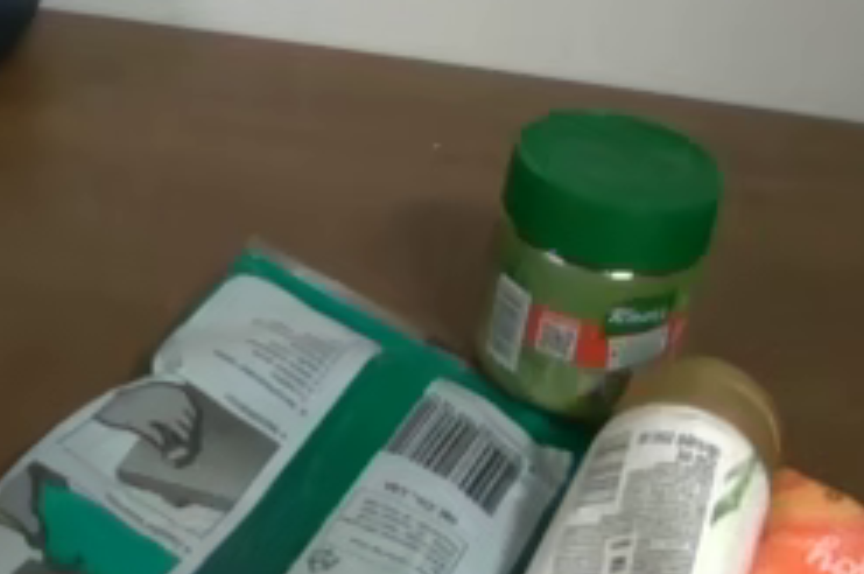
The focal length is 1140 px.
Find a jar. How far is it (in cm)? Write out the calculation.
Location: (610, 180)
Edge pixels: (562, 415), (628, 117)
Apparent size = √((628 - 562)² + (415 - 117)²) = 305 px
Actual size ≈ 9.8 cm
Distance = focal length · actual size / apparent size = 1140 · 9.8 / 305 = 36.6 cm
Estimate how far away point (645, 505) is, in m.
0.282
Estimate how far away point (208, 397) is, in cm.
33.3
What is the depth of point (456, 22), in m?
0.617
